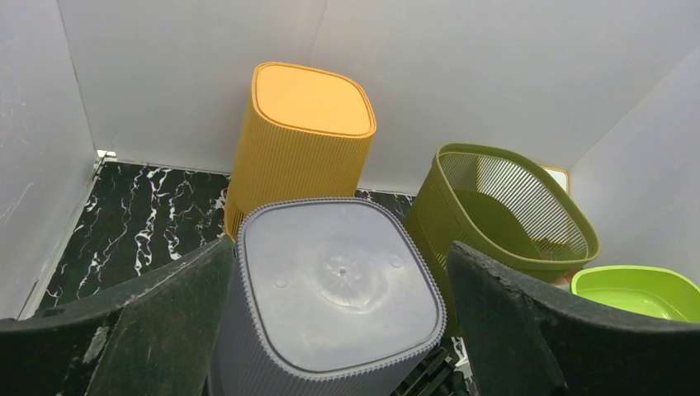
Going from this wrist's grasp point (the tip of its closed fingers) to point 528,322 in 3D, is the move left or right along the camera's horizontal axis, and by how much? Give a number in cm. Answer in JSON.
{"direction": "right", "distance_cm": 4.8}

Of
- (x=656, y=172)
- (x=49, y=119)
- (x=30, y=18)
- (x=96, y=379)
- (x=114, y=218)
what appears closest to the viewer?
(x=96, y=379)

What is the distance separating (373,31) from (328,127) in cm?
26.6

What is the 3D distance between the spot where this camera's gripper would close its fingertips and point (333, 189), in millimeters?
454

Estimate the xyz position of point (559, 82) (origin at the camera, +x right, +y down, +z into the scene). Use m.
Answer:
(0.488, -0.269, 0.800)

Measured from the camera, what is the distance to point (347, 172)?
0.59 meters

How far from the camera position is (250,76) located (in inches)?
27.36

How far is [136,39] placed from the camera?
613 millimetres

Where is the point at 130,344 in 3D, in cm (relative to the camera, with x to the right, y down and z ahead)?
(-4.5, 3.0, 7.5)

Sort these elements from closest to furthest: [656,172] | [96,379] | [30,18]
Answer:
1. [96,379]
2. [30,18]
3. [656,172]

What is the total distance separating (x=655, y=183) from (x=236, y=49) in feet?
3.09

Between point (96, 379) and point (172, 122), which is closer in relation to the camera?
point (96, 379)

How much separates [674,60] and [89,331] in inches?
43.44

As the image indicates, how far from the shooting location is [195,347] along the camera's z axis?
109 millimetres

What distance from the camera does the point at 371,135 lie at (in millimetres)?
557

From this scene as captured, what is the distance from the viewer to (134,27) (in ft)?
1.97

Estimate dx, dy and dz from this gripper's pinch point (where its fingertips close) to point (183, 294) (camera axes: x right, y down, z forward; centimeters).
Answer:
(-4.3, 0.8, -4.8)

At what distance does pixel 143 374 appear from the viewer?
3.15 inches

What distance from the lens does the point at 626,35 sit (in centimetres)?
72.9

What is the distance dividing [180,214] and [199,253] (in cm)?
65.2

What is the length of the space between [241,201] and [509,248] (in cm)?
51.4

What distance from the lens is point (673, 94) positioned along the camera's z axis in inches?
30.71

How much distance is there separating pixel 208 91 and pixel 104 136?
0.25 meters

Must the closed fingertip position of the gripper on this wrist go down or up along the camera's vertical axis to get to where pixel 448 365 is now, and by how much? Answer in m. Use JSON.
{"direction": "down", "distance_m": 0.223}

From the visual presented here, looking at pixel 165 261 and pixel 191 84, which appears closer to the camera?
pixel 165 261

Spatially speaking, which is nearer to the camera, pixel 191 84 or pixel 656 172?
pixel 191 84

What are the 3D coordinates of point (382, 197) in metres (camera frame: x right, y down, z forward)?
(0.101, -0.010, 0.931)
